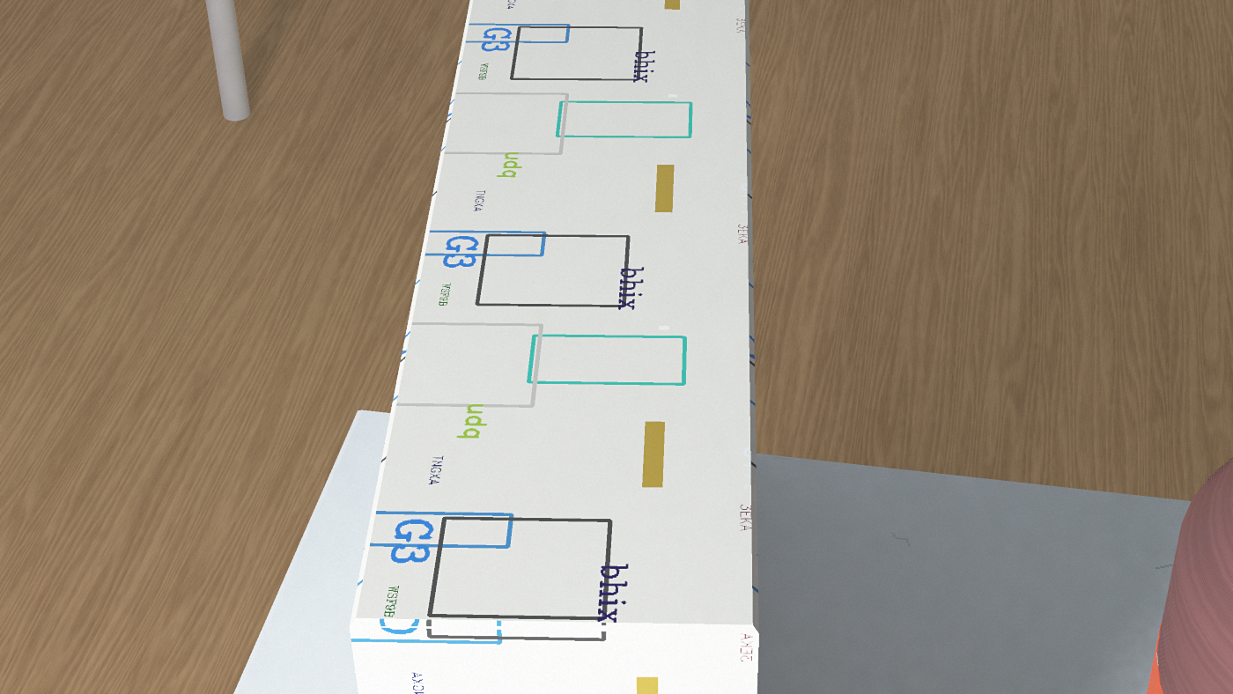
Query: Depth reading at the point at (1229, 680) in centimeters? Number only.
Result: 28.4
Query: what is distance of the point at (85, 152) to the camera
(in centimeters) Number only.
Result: 218.1
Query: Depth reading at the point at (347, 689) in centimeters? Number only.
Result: 47.4
